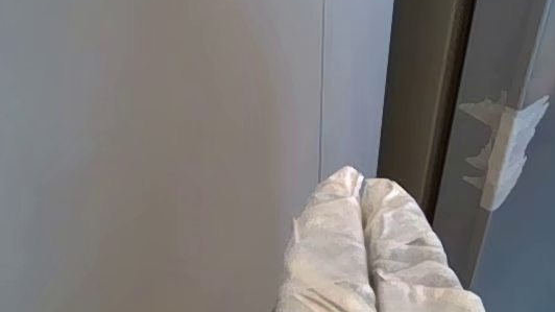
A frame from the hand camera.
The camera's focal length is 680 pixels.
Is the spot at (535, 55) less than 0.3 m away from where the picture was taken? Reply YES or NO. NO.
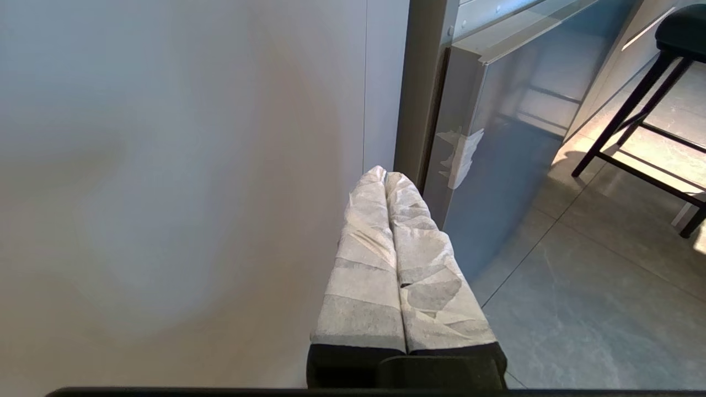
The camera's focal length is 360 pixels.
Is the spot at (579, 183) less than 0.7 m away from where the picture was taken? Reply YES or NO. NO.
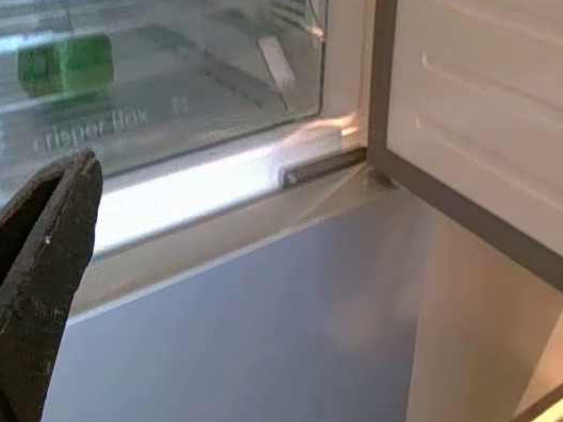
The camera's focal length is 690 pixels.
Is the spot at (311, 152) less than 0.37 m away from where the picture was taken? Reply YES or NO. NO.
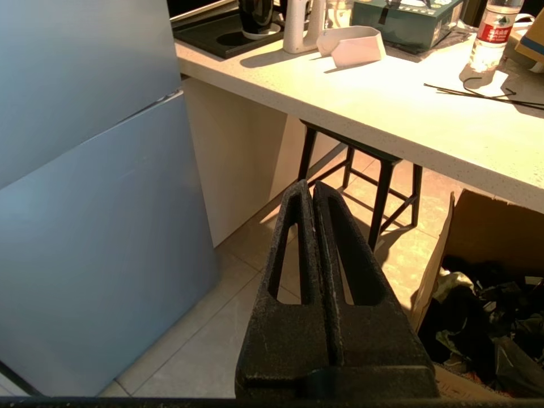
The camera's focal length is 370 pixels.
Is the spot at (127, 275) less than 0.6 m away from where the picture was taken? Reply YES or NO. NO.
